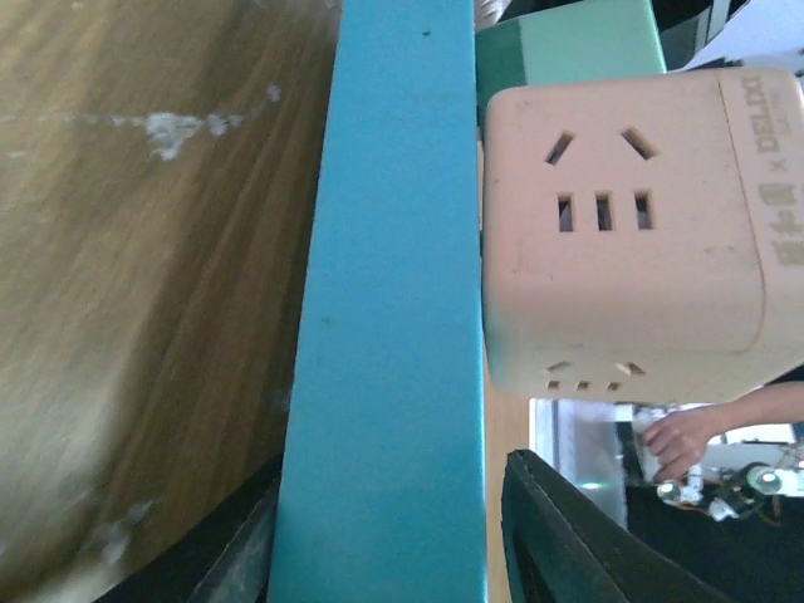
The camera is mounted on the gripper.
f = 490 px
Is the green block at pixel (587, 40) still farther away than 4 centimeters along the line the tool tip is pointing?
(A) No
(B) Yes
(B) Yes
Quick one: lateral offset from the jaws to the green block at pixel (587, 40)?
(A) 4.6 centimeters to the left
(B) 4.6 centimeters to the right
(B) 4.6 centimeters to the right
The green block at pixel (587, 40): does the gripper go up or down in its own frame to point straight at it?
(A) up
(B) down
(A) up
